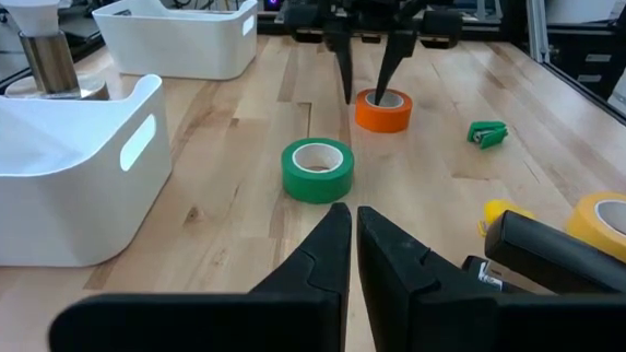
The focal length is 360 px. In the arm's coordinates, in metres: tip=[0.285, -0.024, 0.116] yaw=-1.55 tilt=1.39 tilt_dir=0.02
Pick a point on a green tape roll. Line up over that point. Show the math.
Green tape roll: pixel (316, 159)
Where the gripper would land: below the picture
Gap right in the picture ≈ -0.012 m
Gap up in the picture ≈ 0.188 m
Picture right, in the arm's axes = (cos(yaw), sin(yaw)) = (cos(-1.55), sin(-1.55)) = (0.021, -1.000)
Picture up, in the arm's axes = (-sin(yaw), cos(yaw)) = (1.000, 0.021)
Move = gap right × picture right + gap up × picture up = -0.012 × (0.021, -1.000) + 0.188 × (1.000, 0.021) = (0.188, 0.016) m
Target = tip + move = (0.285, -0.024) + (0.188, 0.016) = (0.473, -0.008) m
Distance to move = √(0.188² + 0.016²) = 0.189 m
Lined up already (within 0.02 m)? 0.189 ≥ 0.02, so no
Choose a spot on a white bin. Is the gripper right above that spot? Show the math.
White bin: pixel (39, 149)
Where the gripper would land: below the picture
Gap right in the picture ≈ -0.260 m
Gap up in the picture ≈ 0.187 m
Picture right, in the arm's axes = (cos(yaw), sin(yaw)) = (cos(-1.55), sin(-1.55)) = (0.021, -1.000)
Picture up, in the arm's axes = (-sin(yaw), cos(yaw)) = (1.000, 0.021)
Move = gap right × picture right + gap up × picture up = -0.260 × (0.021, -1.000) + 0.187 × (1.000, 0.021) = (0.182, 0.264) m
Target = tip + move = (0.285, -0.024) + (0.182, 0.264) = (0.467, 0.240) m
Distance to move = √(0.182² + 0.264²) = 0.321 m
Lined up (within 0.02 m)? 0.321 ≥ 0.02, so no
